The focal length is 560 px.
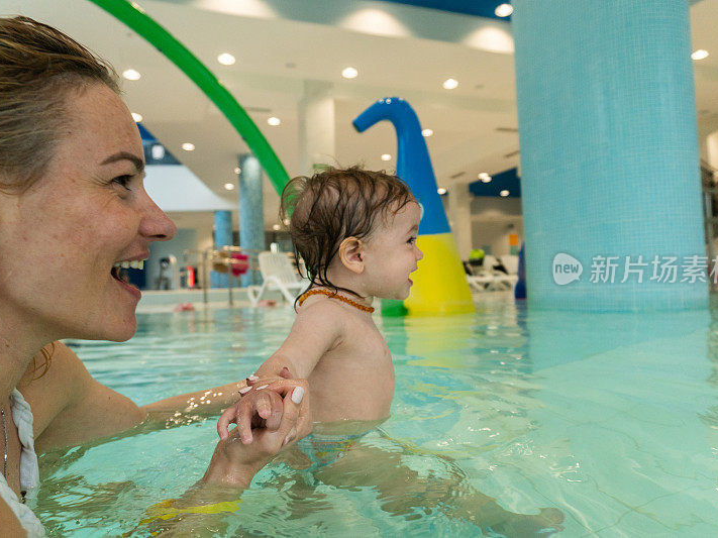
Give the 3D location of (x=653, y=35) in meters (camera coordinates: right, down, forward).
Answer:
(2.55, -2.02, 4.80)

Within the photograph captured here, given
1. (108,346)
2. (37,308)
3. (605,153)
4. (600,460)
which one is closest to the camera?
(37,308)

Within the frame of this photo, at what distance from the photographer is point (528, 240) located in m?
5.79

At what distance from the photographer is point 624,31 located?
4.82m

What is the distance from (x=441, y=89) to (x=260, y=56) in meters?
3.76

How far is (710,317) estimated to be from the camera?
3967 mm

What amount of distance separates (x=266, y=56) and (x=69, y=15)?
281 cm

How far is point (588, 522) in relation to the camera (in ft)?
2.77

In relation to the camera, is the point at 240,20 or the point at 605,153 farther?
the point at 240,20

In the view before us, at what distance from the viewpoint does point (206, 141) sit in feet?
48.1

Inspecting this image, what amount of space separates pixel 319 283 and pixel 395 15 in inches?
318

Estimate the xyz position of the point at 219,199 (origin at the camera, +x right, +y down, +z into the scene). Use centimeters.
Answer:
(-549, -275, 2233)

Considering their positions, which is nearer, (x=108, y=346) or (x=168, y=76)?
(x=108, y=346)

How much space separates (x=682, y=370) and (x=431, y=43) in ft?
26.0

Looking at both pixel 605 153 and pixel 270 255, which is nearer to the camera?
pixel 605 153

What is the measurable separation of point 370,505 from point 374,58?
9224 mm

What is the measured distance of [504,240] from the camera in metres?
28.1

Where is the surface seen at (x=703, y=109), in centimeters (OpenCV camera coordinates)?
(774, -358, 1245)

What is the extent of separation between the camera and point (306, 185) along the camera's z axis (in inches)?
62.9

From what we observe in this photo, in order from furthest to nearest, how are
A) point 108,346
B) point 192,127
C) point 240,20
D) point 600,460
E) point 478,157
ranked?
point 478,157 > point 192,127 > point 240,20 > point 108,346 > point 600,460

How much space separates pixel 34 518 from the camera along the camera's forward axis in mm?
780

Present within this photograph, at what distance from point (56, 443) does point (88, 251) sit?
0.72 metres

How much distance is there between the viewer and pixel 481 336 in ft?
11.4
